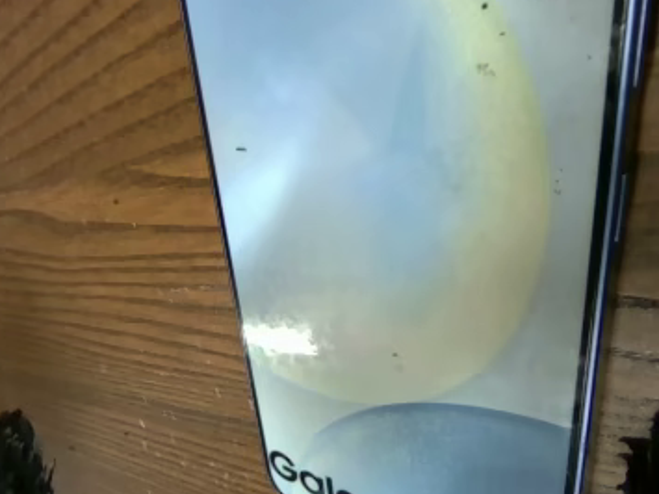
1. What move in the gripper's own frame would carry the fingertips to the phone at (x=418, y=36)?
0.9 centimetres right, then 6.1 centimetres up, then 1.6 centimetres forward
